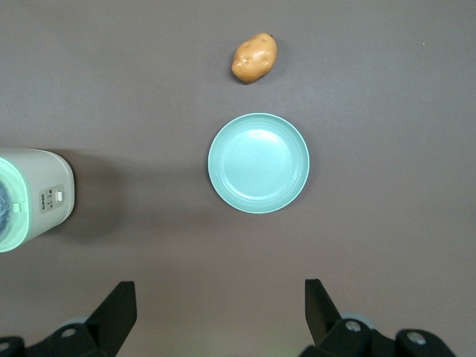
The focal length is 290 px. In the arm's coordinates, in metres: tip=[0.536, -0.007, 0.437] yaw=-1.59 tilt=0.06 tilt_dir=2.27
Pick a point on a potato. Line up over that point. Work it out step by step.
Potato: pixel (255, 57)
Going straight down, the gripper lands at: (247, 168)
Gap right in the image ≈ 0.019 m
Gap up in the image ≈ 0.202 m
Image right, in the arm's axes = (cos(yaw), sin(yaw)) = (cos(-1.59), sin(-1.59)) = (-0.019, -1.000)
Image up, in the arm's axes = (-sin(yaw), cos(yaw)) = (1.000, -0.019)
Move = gap right × image right + gap up × image up = 0.019 × (-0.019, -1.000) + 0.202 × (1.000, -0.019) = (0.202, -0.023) m
Target = tip + move = (0.536, -0.007) + (0.202, -0.023) = (0.738, -0.030) m
Distance to move = √(0.202² + (-0.023)²) = 0.203 m
Lined up to begin with (within 0.02 m)? 0.203 ≥ 0.02, so no
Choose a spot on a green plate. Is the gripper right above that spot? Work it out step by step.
Green plate: pixel (258, 156)
Going straight down, the gripper lands at: (247, 168)
Gap right in the image ≈ 0.023 m
Gap up in the image ≈ 0.024 m
Image right, in the arm's axes = (cos(yaw), sin(yaw)) = (cos(-1.59), sin(-1.59)) = (-0.019, -1.000)
Image up, in the arm's axes = (-sin(yaw), cos(yaw)) = (1.000, -0.019)
Move = gap right × image right + gap up × image up = 0.023 × (-0.019, -1.000) + 0.024 × (1.000, -0.019) = (0.024, -0.023) m
Target = tip + move = (0.536, -0.007) + (0.024, -0.023) = (0.560, -0.030) m
Distance to move = √(0.024² + (-0.023)²) = 0.033 m
Lined up (within 0.02 m)? 0.033 ≥ 0.02, so no
